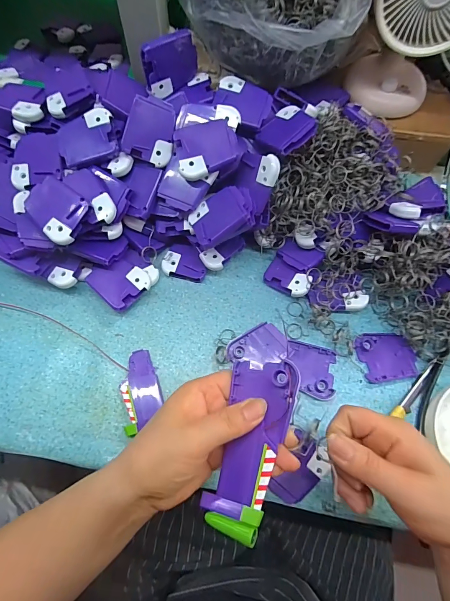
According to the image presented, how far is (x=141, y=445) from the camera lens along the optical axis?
0.749 ft

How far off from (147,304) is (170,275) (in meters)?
0.042

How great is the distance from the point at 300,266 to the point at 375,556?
38.1 centimetres

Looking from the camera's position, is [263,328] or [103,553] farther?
[263,328]

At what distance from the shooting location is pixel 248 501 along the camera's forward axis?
0.233m

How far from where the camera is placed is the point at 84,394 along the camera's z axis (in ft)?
1.110

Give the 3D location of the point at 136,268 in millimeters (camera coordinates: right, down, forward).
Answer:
(-99, -36, 370)

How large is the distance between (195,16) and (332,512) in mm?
508

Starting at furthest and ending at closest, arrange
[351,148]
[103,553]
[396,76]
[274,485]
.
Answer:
1. [396,76]
2. [351,148]
3. [274,485]
4. [103,553]

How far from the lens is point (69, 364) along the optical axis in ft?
1.148

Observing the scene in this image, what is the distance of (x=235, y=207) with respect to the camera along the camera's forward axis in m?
0.333

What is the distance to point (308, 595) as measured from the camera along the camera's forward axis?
0.357 metres

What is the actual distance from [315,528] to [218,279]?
0.342 m

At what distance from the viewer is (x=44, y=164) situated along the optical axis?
34.6 centimetres

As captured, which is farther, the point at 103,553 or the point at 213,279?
the point at 213,279

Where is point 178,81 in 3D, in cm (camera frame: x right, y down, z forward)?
(-5.2, -24.2, 36.6)

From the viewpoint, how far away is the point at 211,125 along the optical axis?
33.1 centimetres

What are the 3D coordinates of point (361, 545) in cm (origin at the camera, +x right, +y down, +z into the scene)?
(17.4, 31.1, 43.1)

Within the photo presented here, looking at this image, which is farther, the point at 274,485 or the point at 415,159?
the point at 415,159

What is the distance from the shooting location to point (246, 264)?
1.321 ft

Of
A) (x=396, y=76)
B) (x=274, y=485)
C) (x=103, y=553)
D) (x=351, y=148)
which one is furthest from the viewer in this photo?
(x=396, y=76)

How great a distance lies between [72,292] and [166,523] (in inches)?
10.65

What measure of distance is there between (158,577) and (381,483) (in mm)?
258
